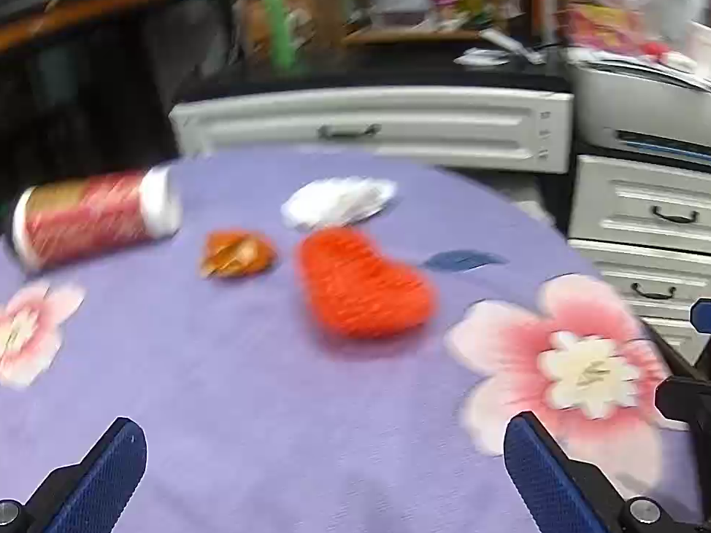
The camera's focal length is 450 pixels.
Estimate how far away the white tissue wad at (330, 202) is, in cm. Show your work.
Physical size ≈ 9.7 cm
Endpoints: (282, 208), (394, 195)
Size in pixels = √((394 - 282)² + (208 - 195)²) = 113 px
Depth = focal length × physical size / size in pixels = 450 × 9.7 / 113 = 38.6 cm
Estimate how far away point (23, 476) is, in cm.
21.8
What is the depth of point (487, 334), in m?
0.26
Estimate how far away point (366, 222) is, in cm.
37.9
